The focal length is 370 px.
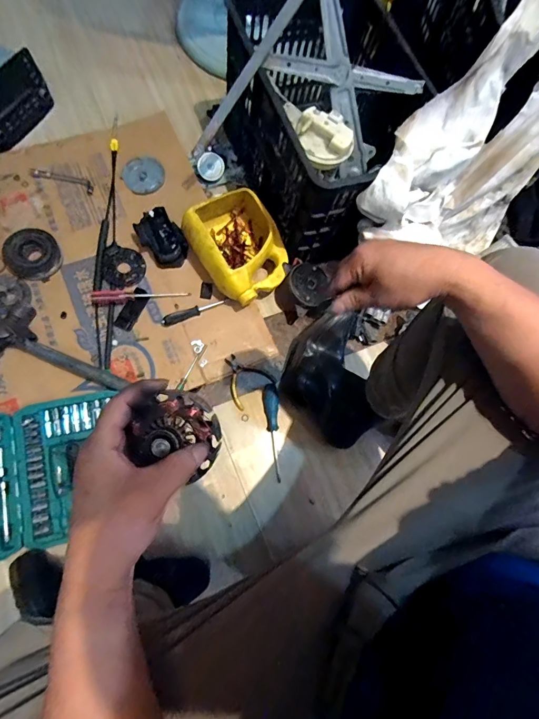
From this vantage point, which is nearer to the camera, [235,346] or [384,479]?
[384,479]

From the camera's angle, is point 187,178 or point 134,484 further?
point 187,178

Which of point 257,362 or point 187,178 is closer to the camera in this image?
point 257,362

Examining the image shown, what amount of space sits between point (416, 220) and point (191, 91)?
2.459 ft

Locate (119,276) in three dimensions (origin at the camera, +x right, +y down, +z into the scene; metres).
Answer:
(-0.329, -0.182, 0.804)

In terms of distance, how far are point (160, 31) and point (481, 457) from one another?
4.510ft

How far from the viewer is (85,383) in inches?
29.22

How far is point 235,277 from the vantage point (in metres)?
0.744

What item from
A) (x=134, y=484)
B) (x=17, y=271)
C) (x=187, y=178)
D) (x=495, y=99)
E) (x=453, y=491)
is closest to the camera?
(x=134, y=484)

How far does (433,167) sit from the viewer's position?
0.667 metres

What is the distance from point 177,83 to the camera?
1.027 metres

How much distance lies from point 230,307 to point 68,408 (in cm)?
38.5

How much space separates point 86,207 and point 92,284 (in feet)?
0.667

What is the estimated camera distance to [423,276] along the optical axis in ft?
1.114

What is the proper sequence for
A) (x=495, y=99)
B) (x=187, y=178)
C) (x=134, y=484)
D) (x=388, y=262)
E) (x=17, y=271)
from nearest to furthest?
1. (x=134, y=484)
2. (x=388, y=262)
3. (x=495, y=99)
4. (x=17, y=271)
5. (x=187, y=178)

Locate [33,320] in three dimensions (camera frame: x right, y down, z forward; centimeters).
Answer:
(-49.3, -8.2, 76.8)

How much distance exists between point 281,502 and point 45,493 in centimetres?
43.7

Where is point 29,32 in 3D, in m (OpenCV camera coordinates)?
(-0.622, -0.847, 0.952)

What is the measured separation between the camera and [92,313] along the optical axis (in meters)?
0.785

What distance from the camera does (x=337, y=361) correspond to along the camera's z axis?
0.766 metres

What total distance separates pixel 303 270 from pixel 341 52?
0.397 metres

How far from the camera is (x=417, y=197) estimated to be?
0.712 meters

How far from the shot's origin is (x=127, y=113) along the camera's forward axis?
980mm
